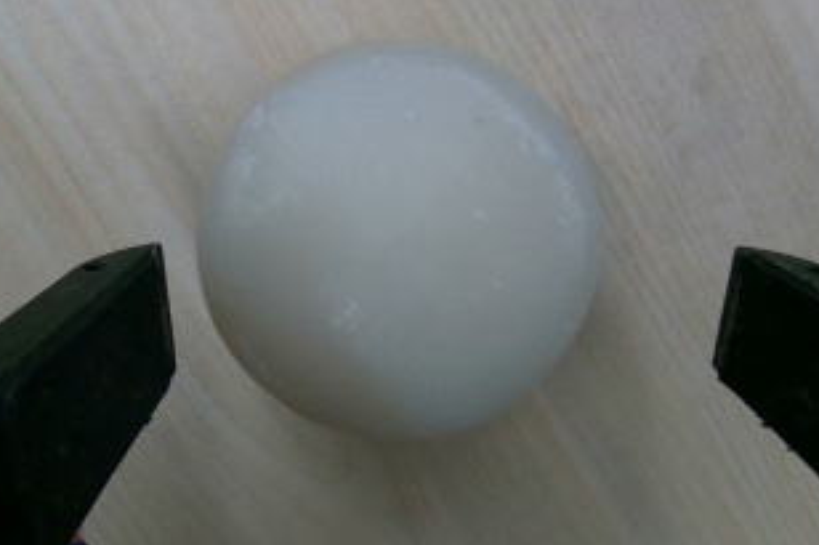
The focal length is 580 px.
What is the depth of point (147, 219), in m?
0.12
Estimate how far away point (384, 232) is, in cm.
8.3
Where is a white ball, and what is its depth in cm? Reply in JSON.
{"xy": [400, 235], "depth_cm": 8.3}
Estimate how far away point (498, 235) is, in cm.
8.4
